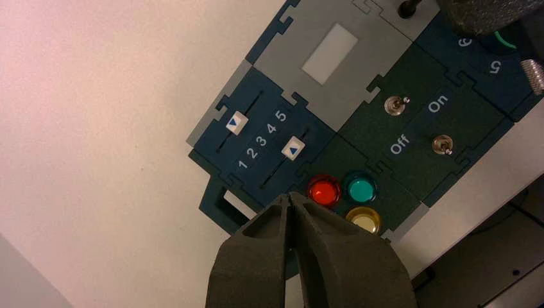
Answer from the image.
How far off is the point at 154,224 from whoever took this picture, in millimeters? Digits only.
368

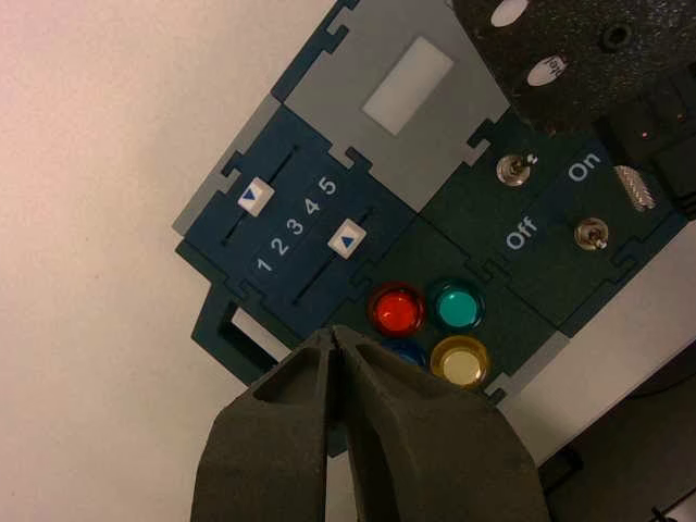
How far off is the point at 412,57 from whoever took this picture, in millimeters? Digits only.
259

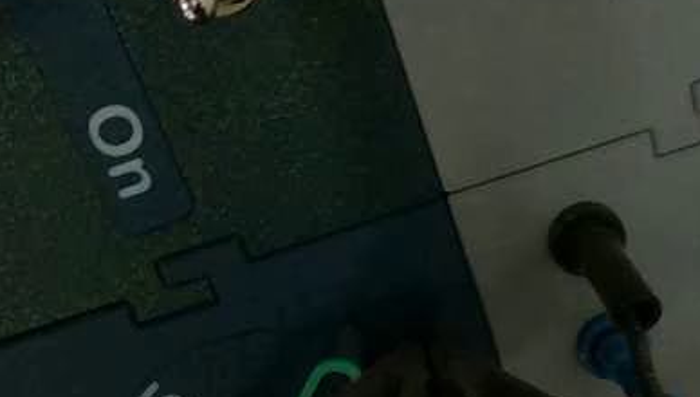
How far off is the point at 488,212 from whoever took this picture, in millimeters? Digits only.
136

